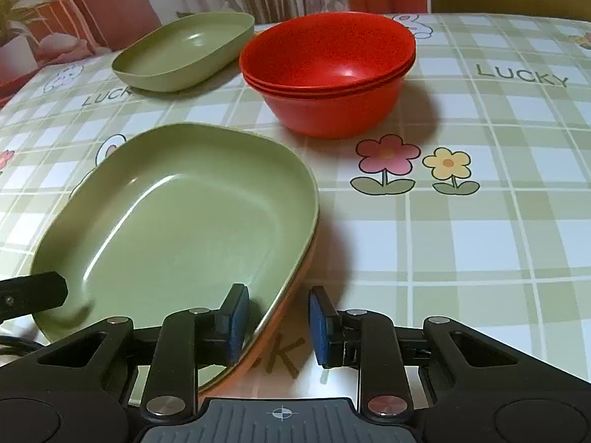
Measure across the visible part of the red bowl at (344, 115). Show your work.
Real size ≈ 7.7 cm
Edges: (276, 117), (394, 103)
Apparent size = √((394 − 276)² + (117 − 103)²) = 119 px
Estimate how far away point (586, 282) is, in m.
0.145
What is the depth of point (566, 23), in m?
0.333
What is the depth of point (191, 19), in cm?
41.8
